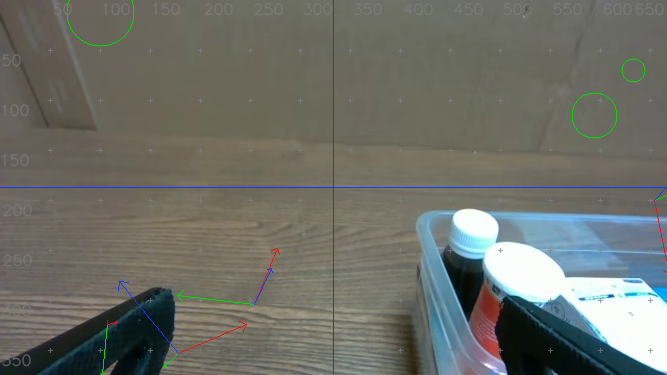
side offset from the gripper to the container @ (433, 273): 2.4 inches to the right.
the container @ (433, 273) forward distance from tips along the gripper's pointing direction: 3.7 inches.
